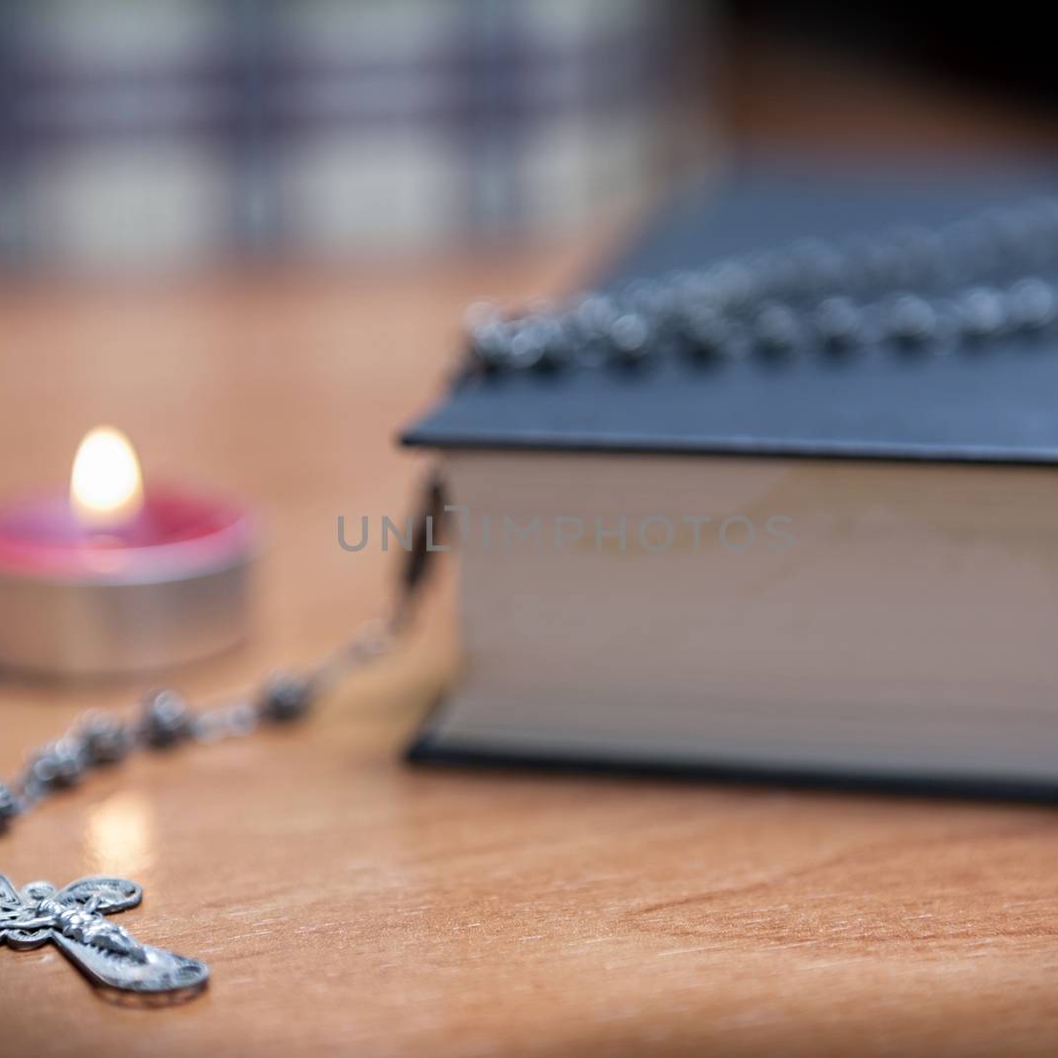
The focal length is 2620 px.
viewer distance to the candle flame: 14 in.
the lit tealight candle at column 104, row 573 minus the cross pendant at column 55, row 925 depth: 3 in.
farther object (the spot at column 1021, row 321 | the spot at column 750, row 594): The spot at column 1021, row 321.
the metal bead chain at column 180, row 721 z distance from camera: 13 in.
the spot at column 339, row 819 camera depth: 12 in.
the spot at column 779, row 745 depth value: 13 in.
